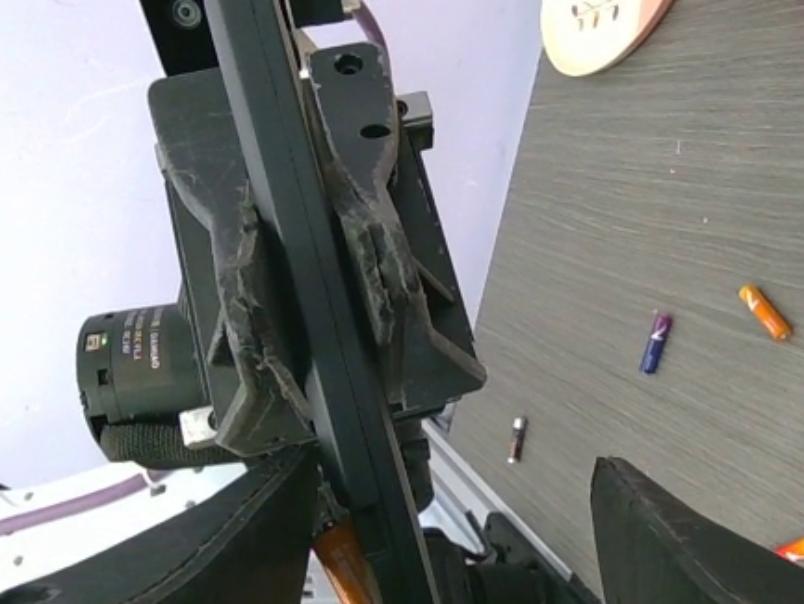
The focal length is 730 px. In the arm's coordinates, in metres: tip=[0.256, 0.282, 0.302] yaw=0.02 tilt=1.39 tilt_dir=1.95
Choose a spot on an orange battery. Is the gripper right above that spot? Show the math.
Orange battery: at (764, 309)
Spot straight below the gripper: right of the image
Offset right in the image ≈ -0.140 m
Offset up in the image ≈ 0.134 m
Image right, in the arm's axes = (cos(yaw), sin(yaw)) = (cos(0.02), sin(0.02)) = (1.000, 0.020)
Image up, in the arm's axes = (-sin(yaw), cos(yaw)) = (-0.020, 1.000)
Move = offset right × image right + offset up × image up = -0.140 × (1.000, 0.020) + 0.134 × (-0.020, 1.000) = (-0.143, 0.131) m
Target = tip + move = (0.256, 0.282) + (-0.143, 0.131) = (0.113, 0.413) m
Length of the move = √((-0.143)² + 0.131²) = 0.194 m
Lined up (within 0.02 m)? 0.194 ≥ 0.02, so no
